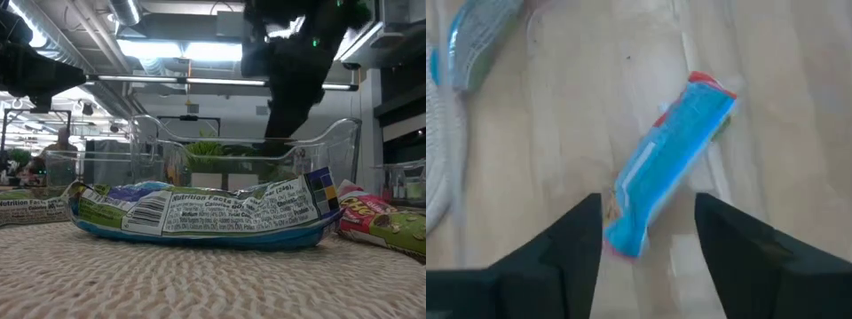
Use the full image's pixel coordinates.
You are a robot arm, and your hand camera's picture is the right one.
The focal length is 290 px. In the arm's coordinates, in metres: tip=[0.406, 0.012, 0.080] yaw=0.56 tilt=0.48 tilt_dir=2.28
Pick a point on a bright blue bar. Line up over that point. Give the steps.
Bright blue bar: pixel (669, 161)
Spot straight below the gripper: (649, 204)
Gap right in the image ≈ 0.012 m
Gap up in the image ≈ 0.025 m
Image right, in the arm's axes = (cos(yaw), sin(yaw)) = (cos(0.56), sin(0.56)) = (0.847, 0.531)
Image up, in the arm's axes = (-sin(yaw), cos(yaw)) = (-0.531, 0.847)
Move = gap right × image right + gap up × image up = 0.012 × (0.847, 0.531) + 0.025 × (-0.531, 0.847) = (-0.003, 0.028) m
New position = tip + move = (0.406, 0.012) + (-0.003, 0.028) = (0.403, 0.040) m
Length of the move = √((-0.003)² + 0.028²) = 0.028 m
Already lined up (within 0.02 m)? 0.028 ≥ 0.02, so no
